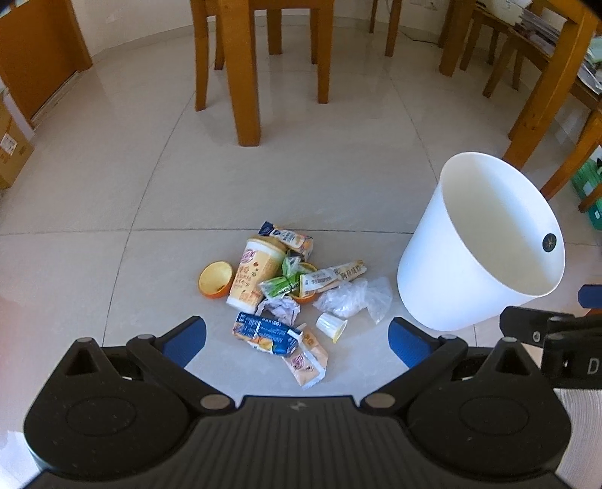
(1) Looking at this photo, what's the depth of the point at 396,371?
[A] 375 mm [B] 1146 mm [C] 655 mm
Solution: [A]
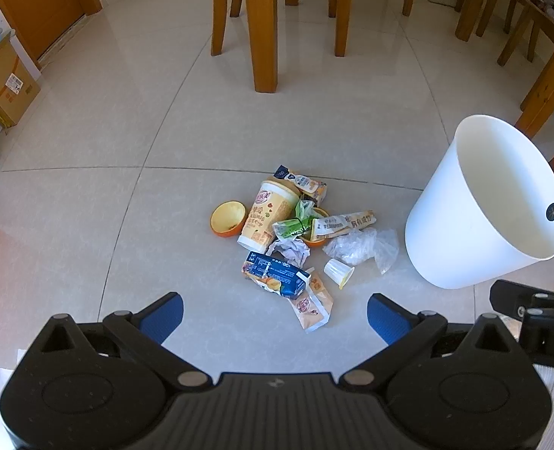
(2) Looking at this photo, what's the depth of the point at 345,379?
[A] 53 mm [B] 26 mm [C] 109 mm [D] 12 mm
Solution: [A]
